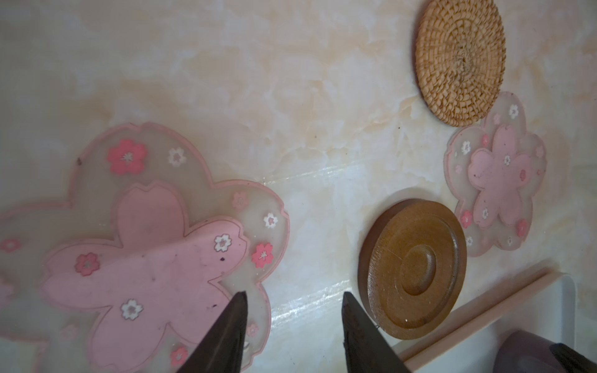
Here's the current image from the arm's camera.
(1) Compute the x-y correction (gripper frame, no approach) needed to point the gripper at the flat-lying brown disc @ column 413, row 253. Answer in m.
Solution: right 0.100 meters, down 0.040 meters
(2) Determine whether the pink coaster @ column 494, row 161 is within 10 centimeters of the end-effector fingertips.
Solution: no
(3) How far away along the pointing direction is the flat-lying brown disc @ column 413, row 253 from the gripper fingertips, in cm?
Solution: ~6.9 centimeters
